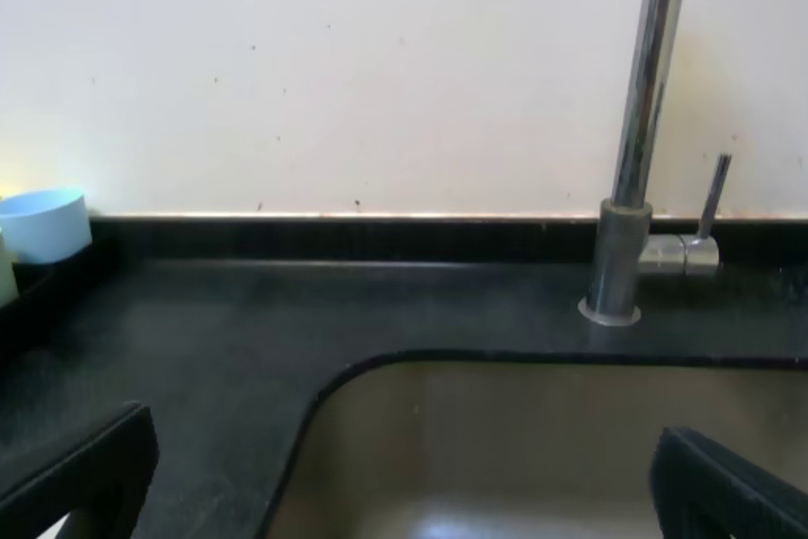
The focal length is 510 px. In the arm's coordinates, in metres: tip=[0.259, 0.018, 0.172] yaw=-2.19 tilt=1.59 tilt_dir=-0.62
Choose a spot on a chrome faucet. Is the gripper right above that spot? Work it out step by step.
Chrome faucet: at (633, 251)
Where the gripper would land: below the picture
Error right in the picture ~ 0.162 m
Error up in the picture ~ 0.276 m
Picture right, in the arm's axes = (cos(yaw), sin(yaw)) = (cos(-2.19), sin(-2.19)) = (-0.580, -0.814)
Picture up, in the arm's axes = (-sin(yaw), cos(yaw)) = (0.814, -0.580)
Move = error right * picture right + error up * picture up = 0.162 * (-0.580, -0.814) + 0.276 * (0.814, -0.580) = (0.131, -0.292) m
New position = tip + move = (0.259, 0.018) + (0.131, -0.292) = (0.390, -0.274) m
Distance to move = sqrt(0.131**2 + (-0.292)**2) = 0.320 m
Lined up (within 0.02 m)? 0.320 >= 0.02, so no
